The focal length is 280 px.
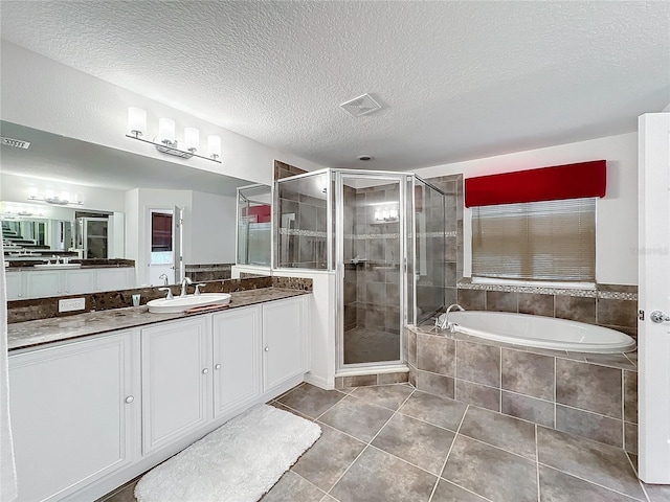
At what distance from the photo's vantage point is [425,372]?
2.49m

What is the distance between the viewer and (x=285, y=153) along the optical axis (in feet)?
10.2

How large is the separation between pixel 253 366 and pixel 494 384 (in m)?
1.88

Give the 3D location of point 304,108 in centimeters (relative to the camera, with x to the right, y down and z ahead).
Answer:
(-23, -109, 214)

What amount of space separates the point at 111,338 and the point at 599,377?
2.95m

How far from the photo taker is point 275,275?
116 inches

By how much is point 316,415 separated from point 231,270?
1455 mm

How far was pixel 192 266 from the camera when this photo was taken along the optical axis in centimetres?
236

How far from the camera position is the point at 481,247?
335cm

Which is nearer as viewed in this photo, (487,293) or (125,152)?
(125,152)

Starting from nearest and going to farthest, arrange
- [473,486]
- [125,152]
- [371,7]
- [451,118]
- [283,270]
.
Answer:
[371,7] < [473,486] < [125,152] < [451,118] < [283,270]

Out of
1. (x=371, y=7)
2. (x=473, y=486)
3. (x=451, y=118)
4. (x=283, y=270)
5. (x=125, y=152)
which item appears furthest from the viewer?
(x=283, y=270)

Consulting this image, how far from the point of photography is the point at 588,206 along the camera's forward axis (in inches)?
110

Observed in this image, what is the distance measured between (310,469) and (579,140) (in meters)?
3.66

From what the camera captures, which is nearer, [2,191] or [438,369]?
[2,191]

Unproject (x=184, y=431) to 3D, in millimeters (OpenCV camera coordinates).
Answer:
(-920, 1106, 1727)

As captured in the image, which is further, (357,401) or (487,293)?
(487,293)

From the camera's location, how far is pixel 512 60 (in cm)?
159

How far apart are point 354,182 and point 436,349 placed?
1.72 m

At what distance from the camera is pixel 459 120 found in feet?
7.70

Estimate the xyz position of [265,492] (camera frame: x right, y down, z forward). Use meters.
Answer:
(-0.36, 1.23, 1.44)

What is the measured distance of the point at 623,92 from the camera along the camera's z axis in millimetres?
1912

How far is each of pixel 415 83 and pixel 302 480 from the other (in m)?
2.44
